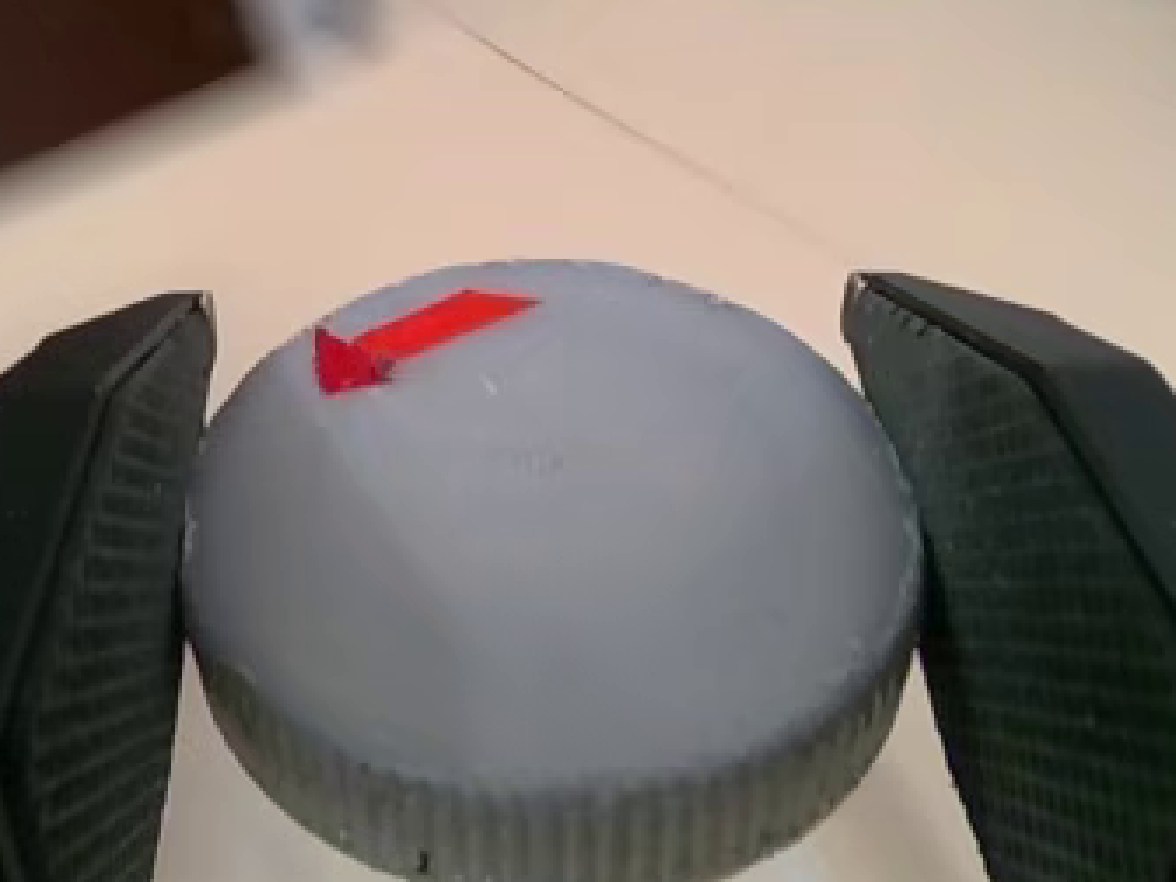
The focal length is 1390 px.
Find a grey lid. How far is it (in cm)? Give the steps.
Location: (547, 554)
Edge pixels: (183, 582), (922, 582)
Size in the image = 922 − 183 = 739 px
Physical size ≈ 4.3 cm
Depth = focal length × physical size ÷ size in the image = 1390 × 4.3 ÷ 739 = 8.1 cm
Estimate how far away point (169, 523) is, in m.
0.084
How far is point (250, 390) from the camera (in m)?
0.098
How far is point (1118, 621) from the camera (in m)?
0.063
